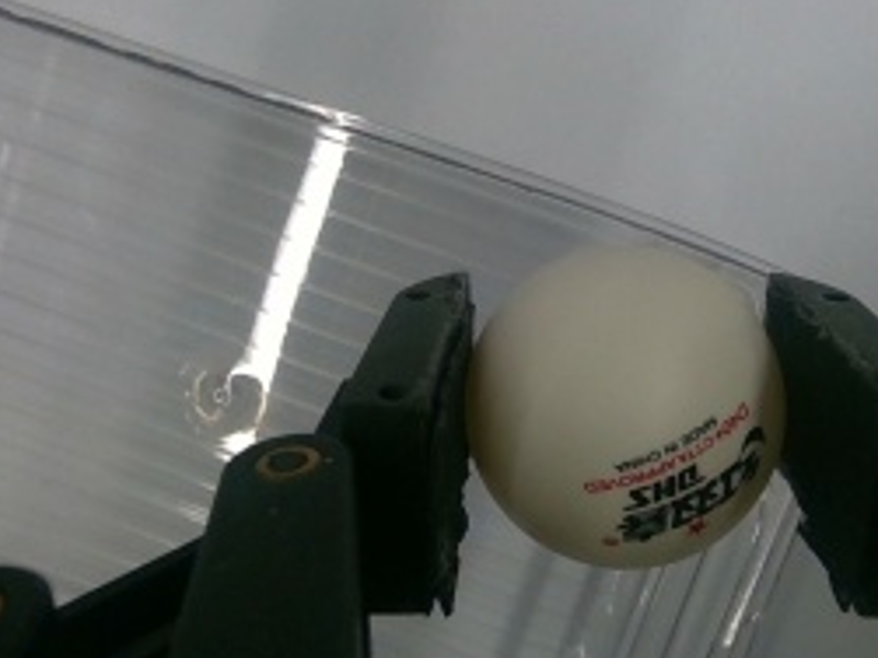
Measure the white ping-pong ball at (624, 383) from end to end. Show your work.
True size ≈ 3.6 cm
Endpoints: (624, 250), (624, 568)
Apparent size = 568 - 250 = 318 px
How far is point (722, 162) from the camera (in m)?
0.198
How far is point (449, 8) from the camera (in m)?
0.199
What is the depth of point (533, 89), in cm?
20.0
